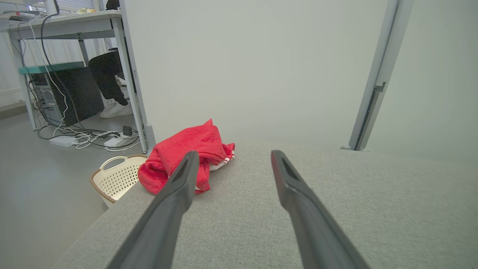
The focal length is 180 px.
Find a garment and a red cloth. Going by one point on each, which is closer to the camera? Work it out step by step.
Garment: pixel (105, 64), depth ≈ 173.0 cm
Red cloth: pixel (198, 138), depth ≈ 32.6 cm
Comparison: 32.6 < 173.0
Closer: red cloth
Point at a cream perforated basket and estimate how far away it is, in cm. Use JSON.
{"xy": [112, 180], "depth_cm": 79.3}
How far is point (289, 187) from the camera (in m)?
0.08
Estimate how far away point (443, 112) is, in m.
0.60
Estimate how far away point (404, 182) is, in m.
0.33
